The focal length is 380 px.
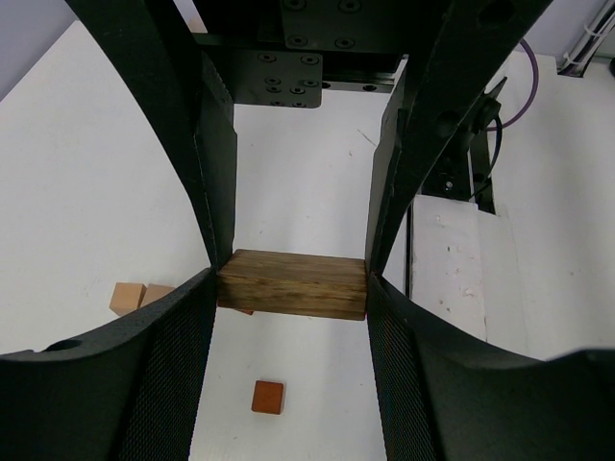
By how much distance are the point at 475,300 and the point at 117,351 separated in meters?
0.467

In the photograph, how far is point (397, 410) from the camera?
0.097 metres

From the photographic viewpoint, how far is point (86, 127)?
2.002 feet

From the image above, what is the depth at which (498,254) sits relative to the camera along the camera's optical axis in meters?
0.511

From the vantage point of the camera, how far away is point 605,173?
59.4cm

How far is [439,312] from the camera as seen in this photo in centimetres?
45.5

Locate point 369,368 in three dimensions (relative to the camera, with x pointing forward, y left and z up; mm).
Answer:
(424, -72, -153)

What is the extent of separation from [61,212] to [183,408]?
1.716 feet

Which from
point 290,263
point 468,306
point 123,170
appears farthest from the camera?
point 123,170

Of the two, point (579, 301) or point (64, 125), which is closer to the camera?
point (579, 301)

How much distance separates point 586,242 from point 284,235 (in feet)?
1.405

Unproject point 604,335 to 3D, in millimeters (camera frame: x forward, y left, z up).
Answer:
(459, -369, -127)

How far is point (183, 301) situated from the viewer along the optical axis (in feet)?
0.354

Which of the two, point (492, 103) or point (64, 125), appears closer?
point (492, 103)

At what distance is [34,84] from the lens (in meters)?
0.662

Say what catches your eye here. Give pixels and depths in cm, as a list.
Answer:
- block (293, 283): 14.5 cm

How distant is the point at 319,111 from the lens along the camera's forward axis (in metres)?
0.642

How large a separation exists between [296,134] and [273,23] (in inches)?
19.60
